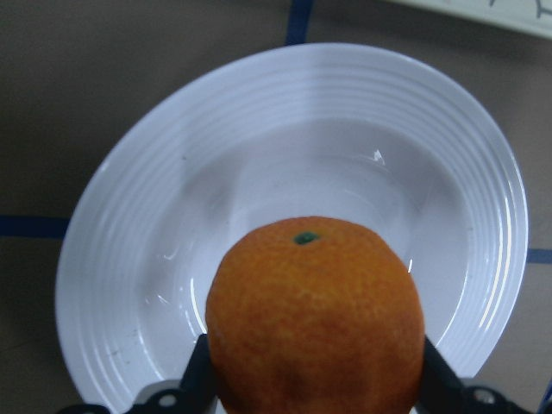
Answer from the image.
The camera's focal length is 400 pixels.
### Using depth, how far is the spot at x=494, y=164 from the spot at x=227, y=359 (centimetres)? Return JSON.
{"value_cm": 14}

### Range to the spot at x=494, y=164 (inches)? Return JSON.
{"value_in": 7}

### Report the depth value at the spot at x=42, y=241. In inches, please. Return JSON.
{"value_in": 7}

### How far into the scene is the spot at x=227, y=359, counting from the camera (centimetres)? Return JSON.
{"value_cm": 12}

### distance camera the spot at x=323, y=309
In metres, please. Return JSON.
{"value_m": 0.11}

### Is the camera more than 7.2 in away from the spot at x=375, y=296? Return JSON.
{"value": false}

